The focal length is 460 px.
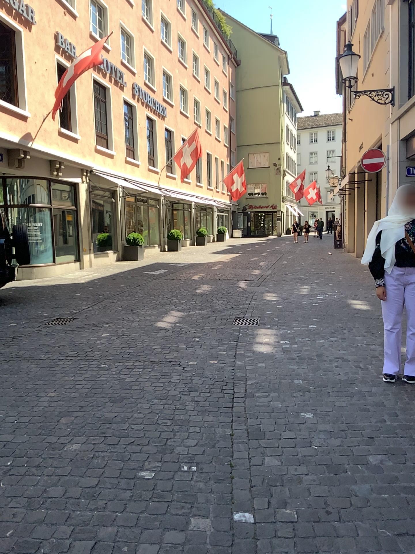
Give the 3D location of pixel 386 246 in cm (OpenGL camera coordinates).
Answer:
(148, 24, -382)

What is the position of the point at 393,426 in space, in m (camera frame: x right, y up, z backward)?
(1.24, -1.01, -3.08)

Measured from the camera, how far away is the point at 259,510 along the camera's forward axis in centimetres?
221

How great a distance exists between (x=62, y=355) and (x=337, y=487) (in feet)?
11.2

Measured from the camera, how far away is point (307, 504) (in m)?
2.25

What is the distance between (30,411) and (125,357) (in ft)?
4.92

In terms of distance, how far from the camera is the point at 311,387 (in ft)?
12.7

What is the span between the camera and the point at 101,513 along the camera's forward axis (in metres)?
2.19

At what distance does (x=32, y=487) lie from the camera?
2.40 m

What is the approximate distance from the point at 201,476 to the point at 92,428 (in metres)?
0.94

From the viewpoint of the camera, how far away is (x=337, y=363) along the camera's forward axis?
446 cm

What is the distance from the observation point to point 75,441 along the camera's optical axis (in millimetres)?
2930

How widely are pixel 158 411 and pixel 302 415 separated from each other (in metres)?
1.06

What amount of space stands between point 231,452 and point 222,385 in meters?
1.20

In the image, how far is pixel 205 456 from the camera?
2.75 meters

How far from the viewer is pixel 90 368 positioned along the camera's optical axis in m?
4.49

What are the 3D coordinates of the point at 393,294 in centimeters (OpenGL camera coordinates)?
(153, -16, -381)
